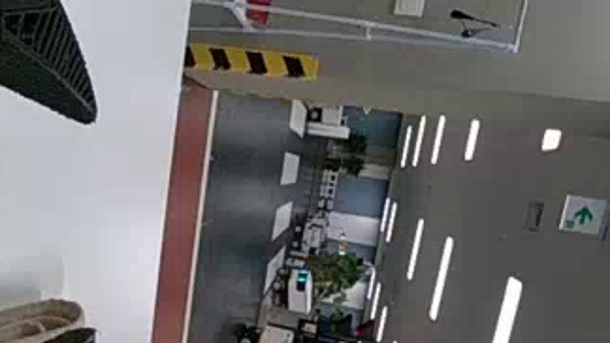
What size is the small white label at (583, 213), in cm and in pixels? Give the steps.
True size ≈ 22.5 cm
Edges: (581, 233), (586, 198)
Size in pixels = √((586 - 581)² + (233 - 198)²) = 35 px
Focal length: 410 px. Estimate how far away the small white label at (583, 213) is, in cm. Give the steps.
Distance = focal length · true size / size in pixels = 410 · 22.5 / 35 = 263.6 cm
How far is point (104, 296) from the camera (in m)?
0.412
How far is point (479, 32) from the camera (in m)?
1.749
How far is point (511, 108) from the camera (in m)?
2.031
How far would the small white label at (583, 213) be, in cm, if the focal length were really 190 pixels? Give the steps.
Distance = focal length · true size / size in pixels = 190 · 22.5 / 35 = 122.1 cm
